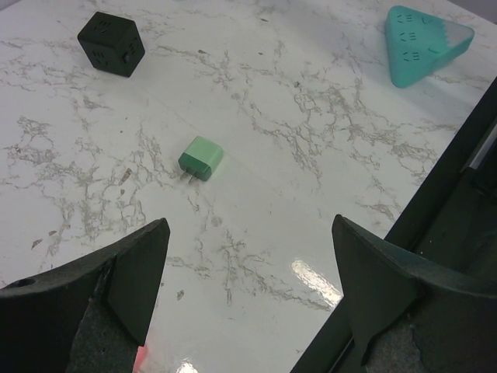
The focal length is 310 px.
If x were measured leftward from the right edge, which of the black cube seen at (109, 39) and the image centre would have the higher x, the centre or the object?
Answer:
The object.
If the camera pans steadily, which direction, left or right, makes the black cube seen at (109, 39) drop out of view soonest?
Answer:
Right.
